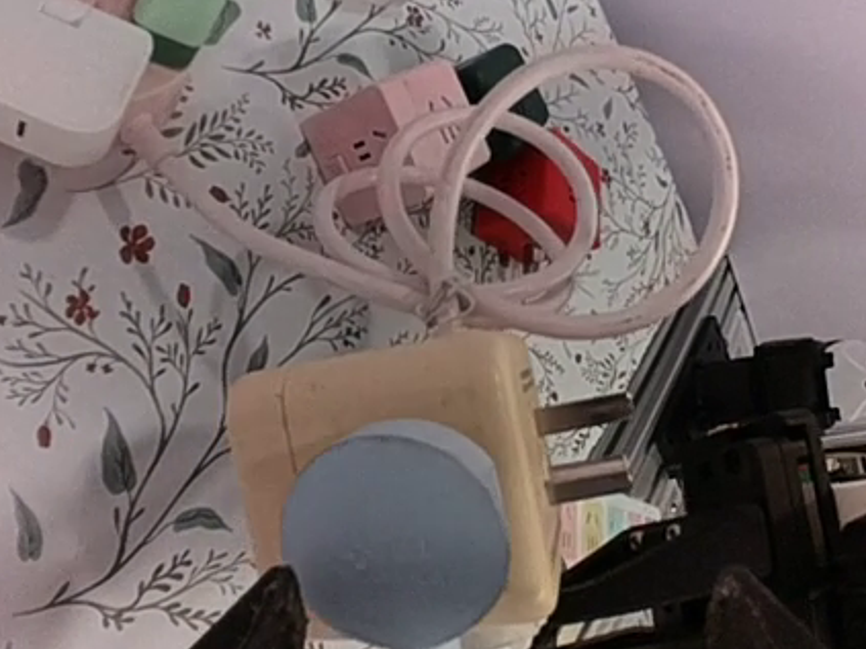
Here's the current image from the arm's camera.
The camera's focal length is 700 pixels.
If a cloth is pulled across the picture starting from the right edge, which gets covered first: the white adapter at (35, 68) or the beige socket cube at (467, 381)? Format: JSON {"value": "the beige socket cube"}
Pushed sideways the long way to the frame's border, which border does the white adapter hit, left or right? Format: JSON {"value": "right"}
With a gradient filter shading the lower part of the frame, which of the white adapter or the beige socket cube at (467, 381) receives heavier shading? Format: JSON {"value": "the beige socket cube"}
